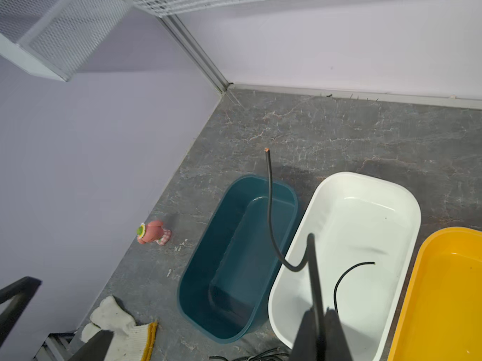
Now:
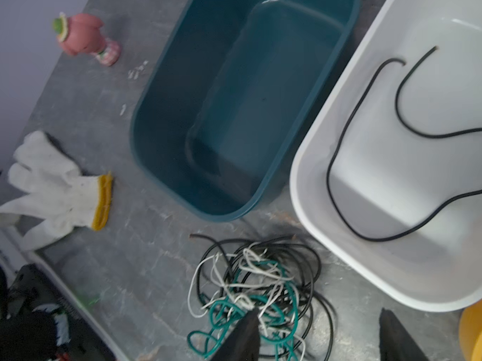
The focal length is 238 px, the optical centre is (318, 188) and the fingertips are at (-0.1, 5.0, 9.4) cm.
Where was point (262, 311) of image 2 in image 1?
out of view
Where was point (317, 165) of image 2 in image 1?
[288, 294]
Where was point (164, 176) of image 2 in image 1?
[196, 316]
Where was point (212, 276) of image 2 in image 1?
out of view
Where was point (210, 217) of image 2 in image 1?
[222, 340]
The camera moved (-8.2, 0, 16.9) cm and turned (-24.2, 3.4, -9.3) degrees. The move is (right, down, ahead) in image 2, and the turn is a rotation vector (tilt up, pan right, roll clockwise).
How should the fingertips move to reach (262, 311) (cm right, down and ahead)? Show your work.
Match in image 1: out of view, so can't triangulate
Depth ≈ 20.6 cm
Right of the camera ≈ -4.9 cm
Down from the camera ≈ 10.0 cm
Offset = (right, down, depth) − fingertips = (-4.9, 10.0, 20.6) − (-0.1, 5.0, 9.4) = (-4.8, 5.0, 11.2) cm
Would the fingertips close on that exact spot? no
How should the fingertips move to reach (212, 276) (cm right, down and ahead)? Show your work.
Match in image 1: out of view, so can't triangulate
Depth ≈ 27.7 cm
Right of the camera ≈ -12.4 cm
Down from the camera ≈ 9.6 cm
Offset = (right, down, depth) − fingertips = (-12.4, 9.6, 27.7) − (-0.1, 5.0, 9.4) = (-12.3, 4.6, 18.3) cm
Would the fingertips close on that exact spot? no
